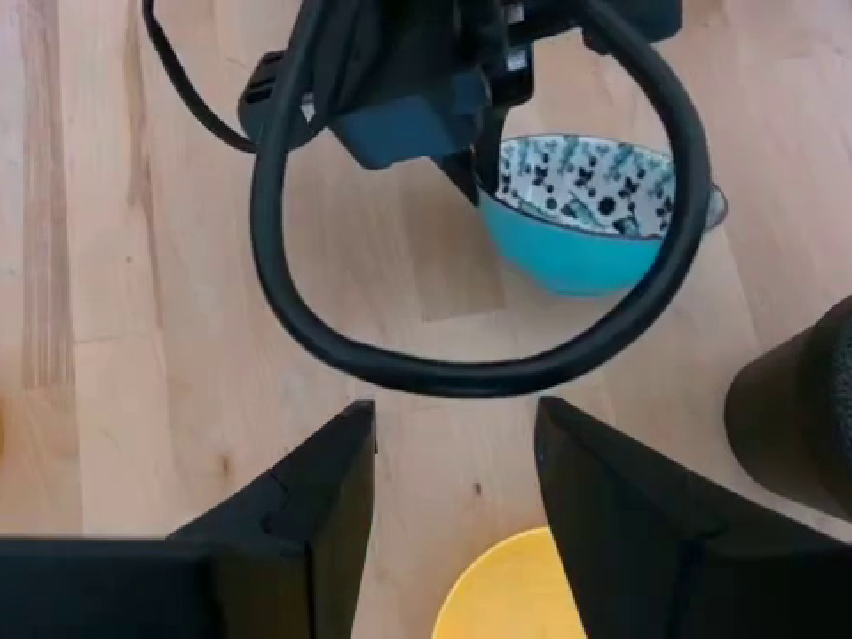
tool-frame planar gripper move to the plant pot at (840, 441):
Right 167 millimeters / down 68 millimeters
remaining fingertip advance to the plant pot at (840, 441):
100 millimeters
